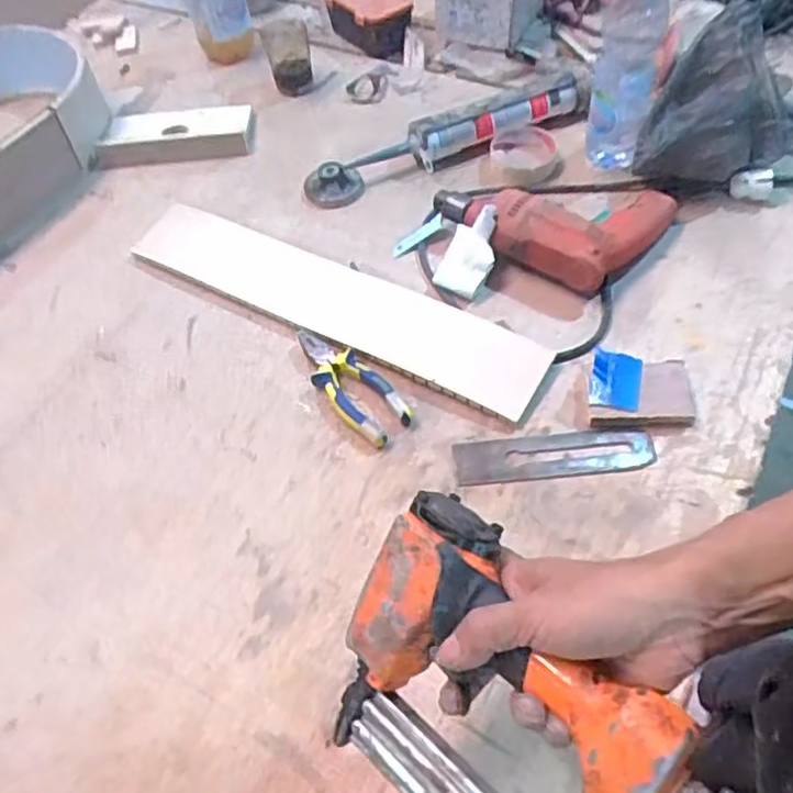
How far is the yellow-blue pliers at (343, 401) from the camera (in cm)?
72.3
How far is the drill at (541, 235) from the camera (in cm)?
80.1
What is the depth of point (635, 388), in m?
0.684
